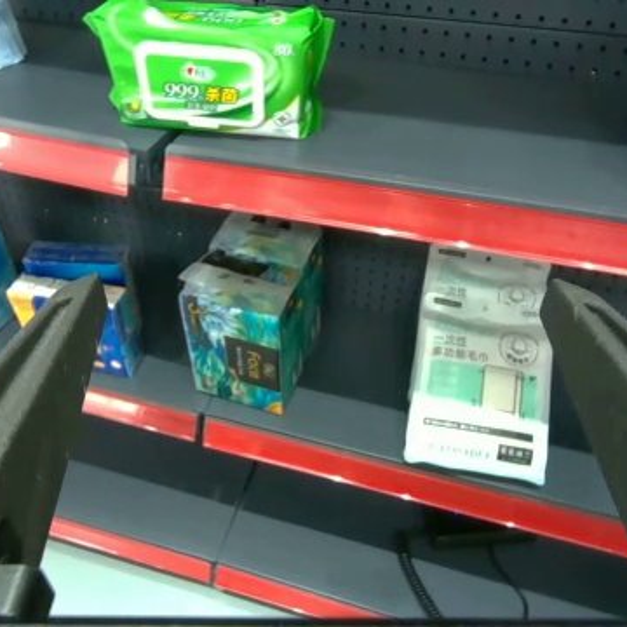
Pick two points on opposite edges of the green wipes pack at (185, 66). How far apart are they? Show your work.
True size ≈ 19.2 cm
Opposite edges: (104, 62), (322, 74)
Size in the image = √((322 − 104)² + (74 − 62)²) = 218 px
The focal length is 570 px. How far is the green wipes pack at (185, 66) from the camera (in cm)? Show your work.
Distance from the camera = focal length × true size / size in the image = 570 × 19.2 / 218 = 50.2 cm
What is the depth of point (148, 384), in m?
0.801
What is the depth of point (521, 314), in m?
0.764
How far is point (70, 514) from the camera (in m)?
1.000
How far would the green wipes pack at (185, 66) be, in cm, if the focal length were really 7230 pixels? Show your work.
Distance from the camera = focal length × true size / size in the image = 7230 × 19.2 / 218 = 636.8 cm
